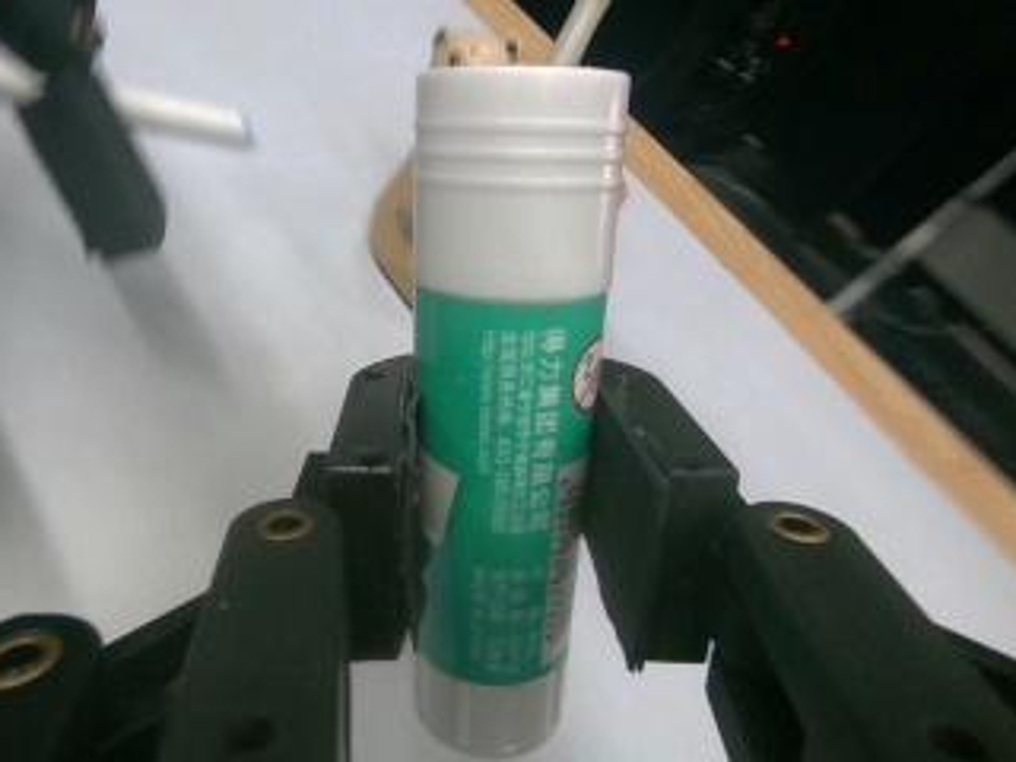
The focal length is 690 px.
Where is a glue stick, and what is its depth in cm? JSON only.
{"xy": [522, 125], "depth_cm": 7.7}
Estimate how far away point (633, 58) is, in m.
1.427
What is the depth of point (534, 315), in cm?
8.5
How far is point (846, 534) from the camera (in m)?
0.068
